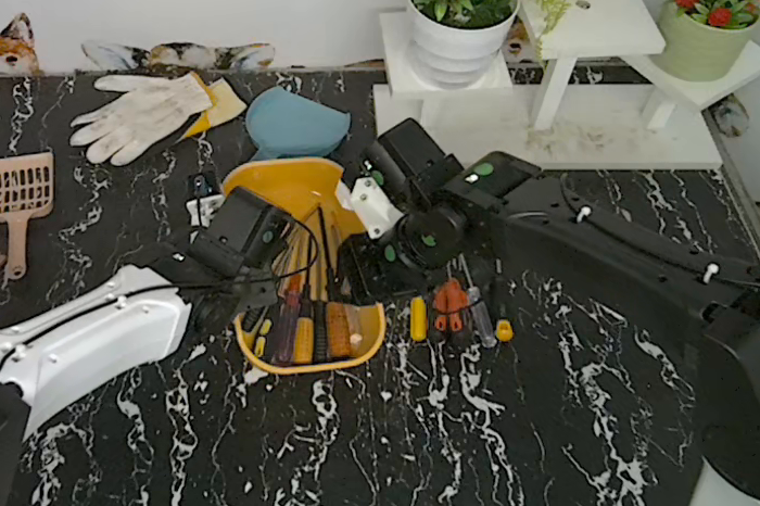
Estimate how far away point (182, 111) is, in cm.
117.6
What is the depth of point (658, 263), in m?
0.539
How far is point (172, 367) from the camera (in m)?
0.936
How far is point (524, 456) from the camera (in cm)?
87.4
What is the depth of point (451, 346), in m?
0.947
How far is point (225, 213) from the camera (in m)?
0.711
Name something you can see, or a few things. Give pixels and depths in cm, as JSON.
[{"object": "brown plastic slotted scoop", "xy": [17, 189], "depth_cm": 110.5}, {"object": "yellow cloth under glove", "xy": [223, 102], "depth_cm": 119.3}, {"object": "white pot red flowers", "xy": [446, 54], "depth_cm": 94.6}, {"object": "white work glove", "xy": [117, 130], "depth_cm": 113.9}, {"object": "green pot red flowers", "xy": [712, 12], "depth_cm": 93.5}]
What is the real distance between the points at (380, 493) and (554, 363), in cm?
25.8
